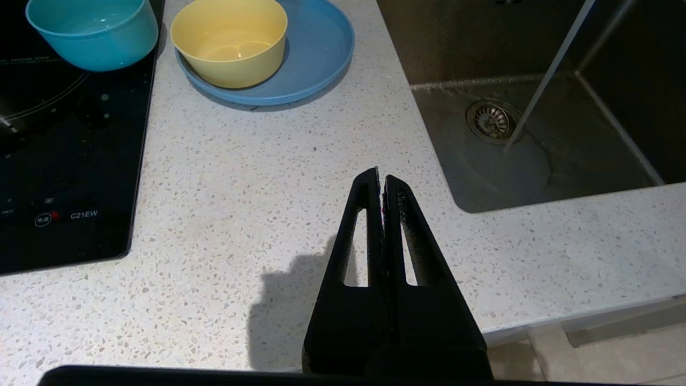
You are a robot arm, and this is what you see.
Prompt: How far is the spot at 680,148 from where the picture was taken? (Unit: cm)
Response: 55

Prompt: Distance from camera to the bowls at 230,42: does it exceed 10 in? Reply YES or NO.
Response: YES

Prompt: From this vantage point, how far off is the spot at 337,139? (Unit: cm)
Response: 35

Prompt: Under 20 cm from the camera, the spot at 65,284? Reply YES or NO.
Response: NO

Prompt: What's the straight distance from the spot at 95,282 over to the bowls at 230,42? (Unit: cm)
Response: 29

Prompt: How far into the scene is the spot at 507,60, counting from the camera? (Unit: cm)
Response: 68

